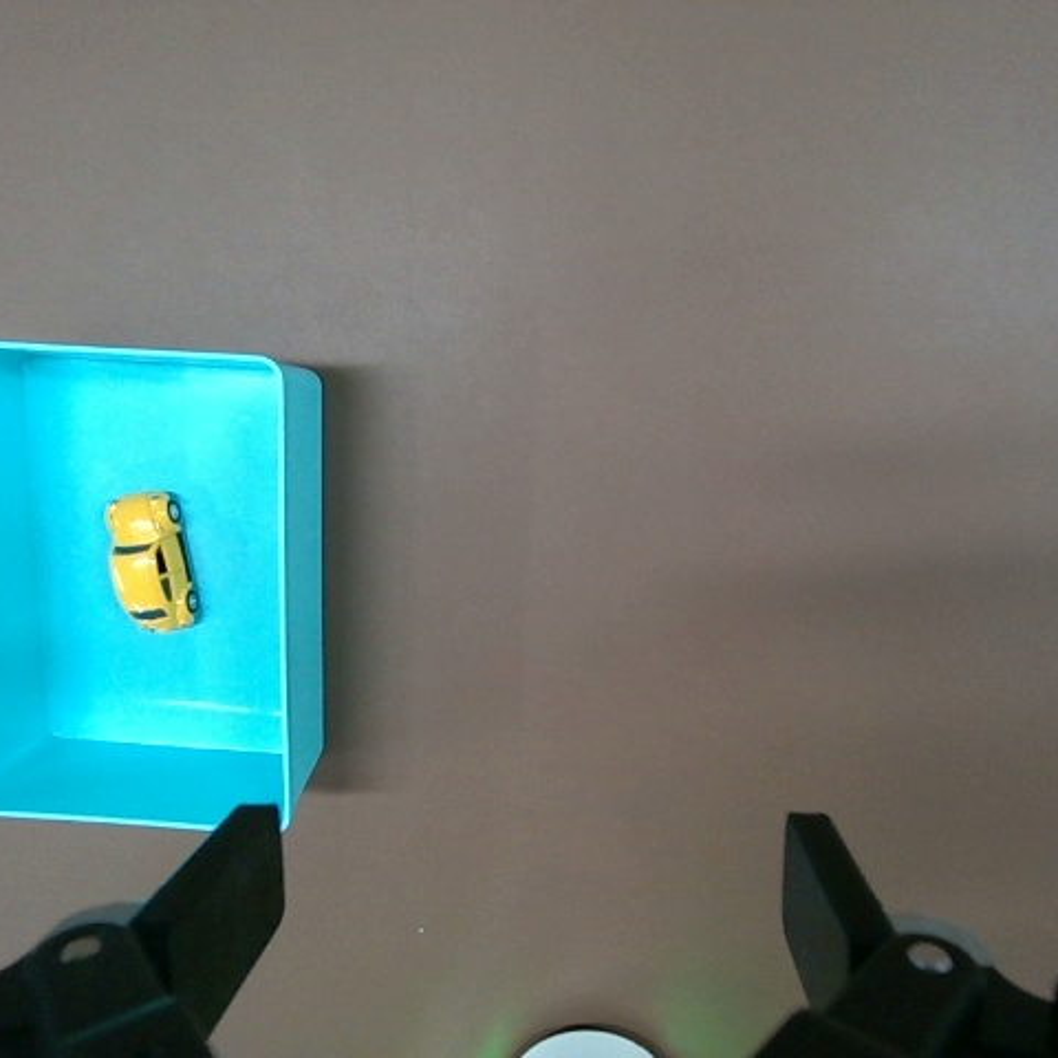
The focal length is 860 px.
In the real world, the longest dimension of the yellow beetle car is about 10.1 centimeters.
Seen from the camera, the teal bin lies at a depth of 67.1 centimeters.
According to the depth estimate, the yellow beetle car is 61.0 centimeters from the camera.
